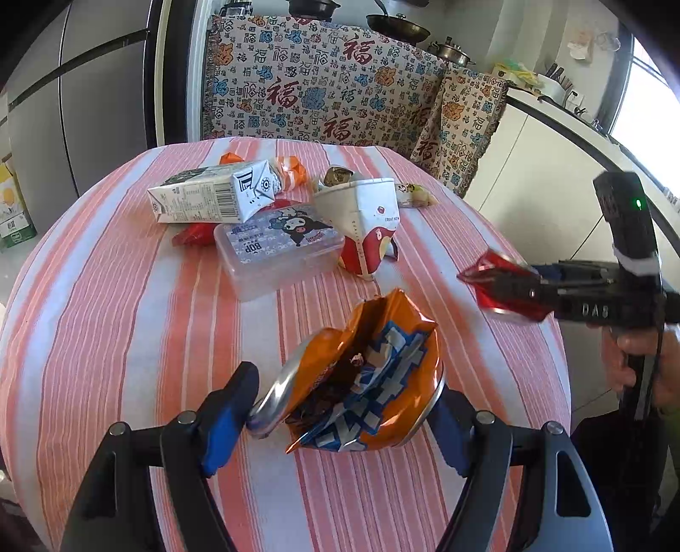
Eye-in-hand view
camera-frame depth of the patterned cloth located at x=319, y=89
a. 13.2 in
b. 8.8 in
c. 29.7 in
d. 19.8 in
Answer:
c
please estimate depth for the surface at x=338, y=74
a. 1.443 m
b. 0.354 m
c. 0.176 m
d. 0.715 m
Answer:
d
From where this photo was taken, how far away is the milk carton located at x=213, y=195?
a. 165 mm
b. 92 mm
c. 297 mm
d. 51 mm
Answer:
a
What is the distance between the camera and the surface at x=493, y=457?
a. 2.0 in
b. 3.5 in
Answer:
a
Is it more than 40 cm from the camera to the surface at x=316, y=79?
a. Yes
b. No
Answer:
a
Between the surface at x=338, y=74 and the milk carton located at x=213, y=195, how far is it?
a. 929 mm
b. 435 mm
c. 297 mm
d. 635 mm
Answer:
a
